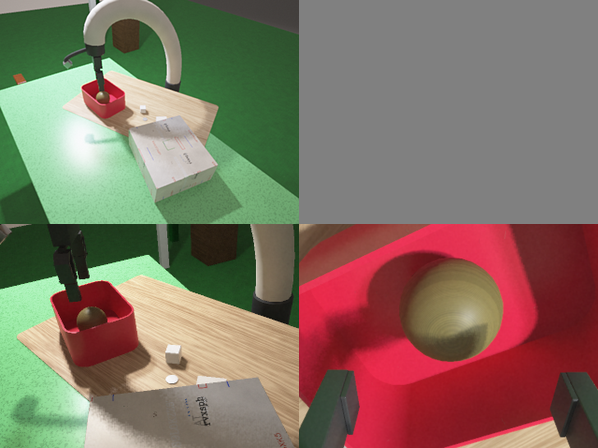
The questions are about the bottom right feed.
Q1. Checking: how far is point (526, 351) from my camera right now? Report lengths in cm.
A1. 27.5

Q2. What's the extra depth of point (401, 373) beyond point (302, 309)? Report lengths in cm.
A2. 6.5

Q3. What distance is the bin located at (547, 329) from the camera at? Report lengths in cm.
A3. 27.6

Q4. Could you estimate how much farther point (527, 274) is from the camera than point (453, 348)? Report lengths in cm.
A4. 4.7

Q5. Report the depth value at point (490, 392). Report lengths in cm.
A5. 25.5

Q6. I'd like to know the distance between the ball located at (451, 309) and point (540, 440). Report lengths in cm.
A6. 22.4

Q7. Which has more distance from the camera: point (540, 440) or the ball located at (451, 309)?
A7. point (540, 440)

